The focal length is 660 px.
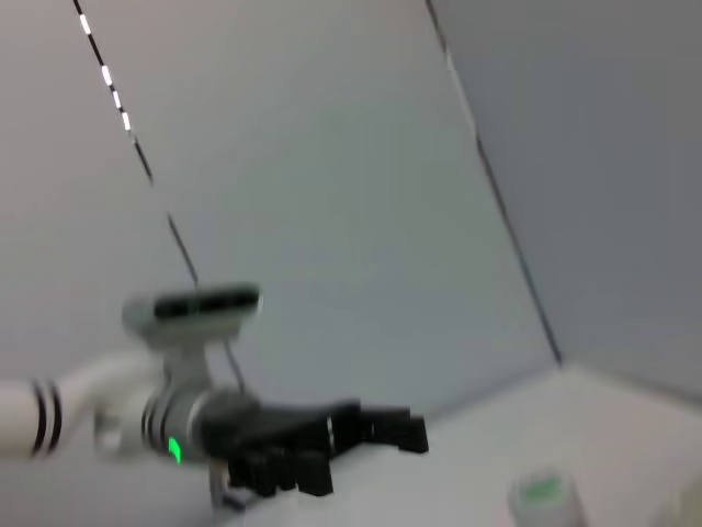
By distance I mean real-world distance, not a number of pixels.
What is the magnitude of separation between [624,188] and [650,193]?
0.035m

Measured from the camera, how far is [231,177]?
826mm

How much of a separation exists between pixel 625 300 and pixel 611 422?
0.134 m

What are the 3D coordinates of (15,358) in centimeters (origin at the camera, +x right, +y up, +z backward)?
(-39.4, -10.8, -77.2)

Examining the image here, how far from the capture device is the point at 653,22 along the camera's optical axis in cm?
54.7

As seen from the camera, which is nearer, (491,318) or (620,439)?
(620,439)

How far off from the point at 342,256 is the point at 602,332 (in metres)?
0.334

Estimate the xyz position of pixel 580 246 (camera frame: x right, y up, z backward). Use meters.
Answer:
(0.257, 0.021, -0.772)

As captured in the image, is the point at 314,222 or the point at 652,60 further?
the point at 314,222

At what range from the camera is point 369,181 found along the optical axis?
2.852 feet

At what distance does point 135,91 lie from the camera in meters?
0.793

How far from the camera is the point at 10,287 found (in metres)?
0.766

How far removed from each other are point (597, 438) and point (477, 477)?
0.132 metres

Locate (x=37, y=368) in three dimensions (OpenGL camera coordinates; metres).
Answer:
(-0.373, -0.120, -0.780)

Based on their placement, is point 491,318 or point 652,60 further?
point 491,318

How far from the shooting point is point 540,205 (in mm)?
815

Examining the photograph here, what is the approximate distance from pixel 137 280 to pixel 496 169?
1.562ft

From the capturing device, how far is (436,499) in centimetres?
70.8

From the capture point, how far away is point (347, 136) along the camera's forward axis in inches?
33.84

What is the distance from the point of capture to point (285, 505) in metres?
0.822

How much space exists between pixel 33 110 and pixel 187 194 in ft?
0.627
